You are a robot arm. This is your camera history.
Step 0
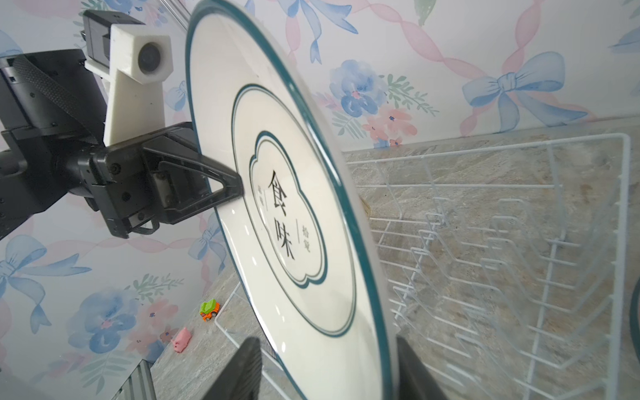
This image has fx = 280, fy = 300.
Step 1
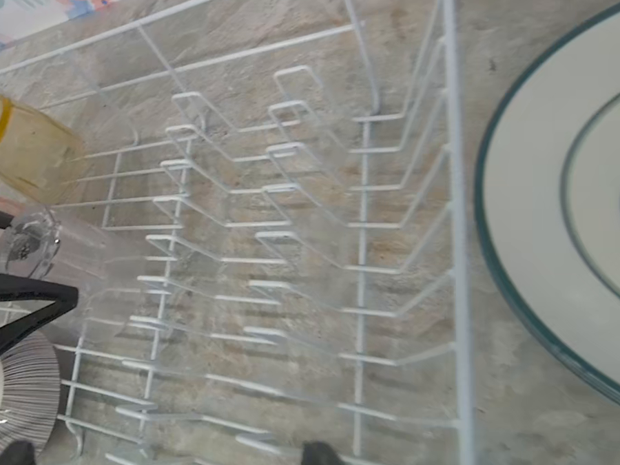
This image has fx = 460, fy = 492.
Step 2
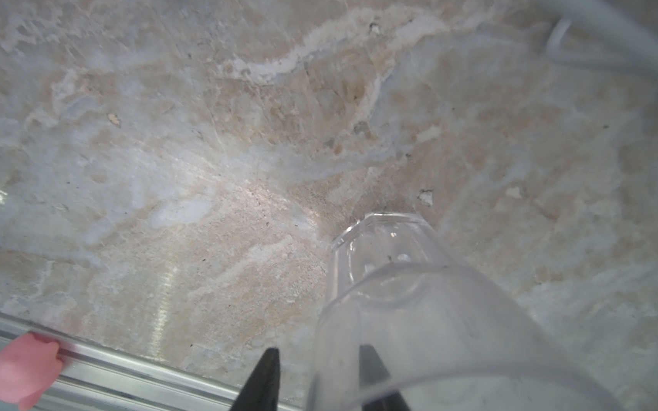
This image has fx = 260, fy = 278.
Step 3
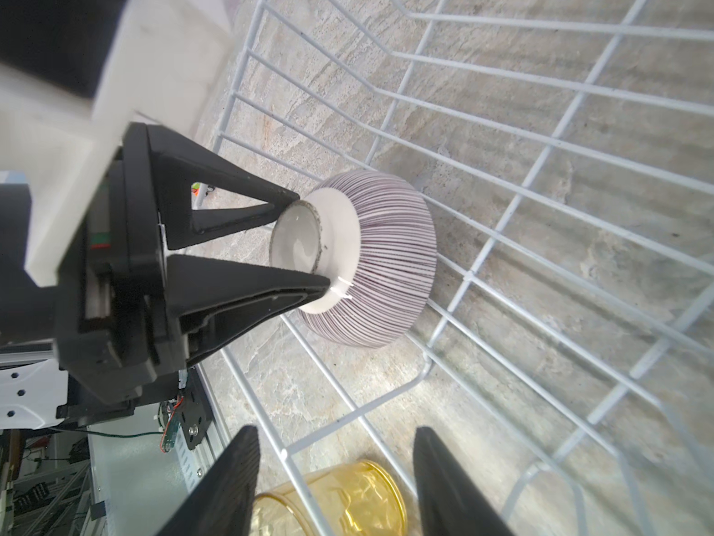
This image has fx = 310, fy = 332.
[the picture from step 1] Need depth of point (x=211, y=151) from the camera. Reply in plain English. Maybe 404 mm.
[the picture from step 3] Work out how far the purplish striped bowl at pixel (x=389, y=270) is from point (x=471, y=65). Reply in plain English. Looks like 149 mm.
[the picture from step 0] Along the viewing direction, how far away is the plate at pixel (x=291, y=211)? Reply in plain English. Estimated at 136 mm.
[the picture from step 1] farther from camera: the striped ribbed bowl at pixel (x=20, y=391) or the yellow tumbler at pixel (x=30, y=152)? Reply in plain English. The yellow tumbler, I'd say.
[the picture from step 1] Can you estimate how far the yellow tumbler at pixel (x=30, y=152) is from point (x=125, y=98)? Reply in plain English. They're about 128 mm apart.
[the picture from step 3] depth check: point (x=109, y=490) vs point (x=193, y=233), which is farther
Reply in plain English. It's point (x=109, y=490).
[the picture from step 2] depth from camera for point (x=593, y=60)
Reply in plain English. Its depth is about 112 mm.
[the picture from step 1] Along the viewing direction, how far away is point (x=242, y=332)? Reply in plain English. Maybe 345 mm.
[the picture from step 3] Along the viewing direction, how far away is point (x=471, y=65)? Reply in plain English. The camera is 211 mm from point (x=471, y=65).
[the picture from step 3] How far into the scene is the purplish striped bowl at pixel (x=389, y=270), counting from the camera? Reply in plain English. 162 mm from the camera.
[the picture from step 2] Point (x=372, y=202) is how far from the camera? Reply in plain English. Roughly 135 mm from the viewpoint.
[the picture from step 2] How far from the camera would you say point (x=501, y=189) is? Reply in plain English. Approximately 133 mm.
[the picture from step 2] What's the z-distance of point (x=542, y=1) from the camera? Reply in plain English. 104 mm or so.
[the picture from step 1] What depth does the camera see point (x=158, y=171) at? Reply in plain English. About 415 mm.
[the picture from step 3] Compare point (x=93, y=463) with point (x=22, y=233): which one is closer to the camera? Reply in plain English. Point (x=22, y=233) is closest.
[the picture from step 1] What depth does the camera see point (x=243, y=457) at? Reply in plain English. 319 mm from the camera.
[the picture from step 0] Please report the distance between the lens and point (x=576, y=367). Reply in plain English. It's about 255 mm away.
